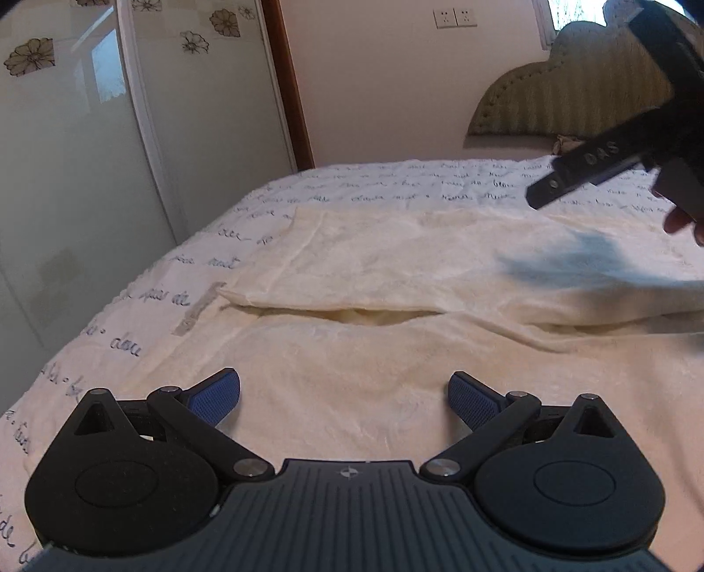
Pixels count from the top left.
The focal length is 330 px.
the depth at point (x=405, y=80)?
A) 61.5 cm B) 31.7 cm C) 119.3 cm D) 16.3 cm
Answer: C) 119.3 cm
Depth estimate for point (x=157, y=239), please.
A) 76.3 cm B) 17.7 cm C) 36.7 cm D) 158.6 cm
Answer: A) 76.3 cm
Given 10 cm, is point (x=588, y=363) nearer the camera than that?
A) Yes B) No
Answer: B) No
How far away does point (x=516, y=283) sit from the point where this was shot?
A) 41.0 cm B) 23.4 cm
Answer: B) 23.4 cm
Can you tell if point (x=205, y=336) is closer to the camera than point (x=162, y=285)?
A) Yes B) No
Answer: A) Yes
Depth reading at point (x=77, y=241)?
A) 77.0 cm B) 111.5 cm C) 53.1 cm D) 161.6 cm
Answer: C) 53.1 cm
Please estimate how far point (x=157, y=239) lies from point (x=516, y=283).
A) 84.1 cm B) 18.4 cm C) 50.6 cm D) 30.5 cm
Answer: A) 84.1 cm
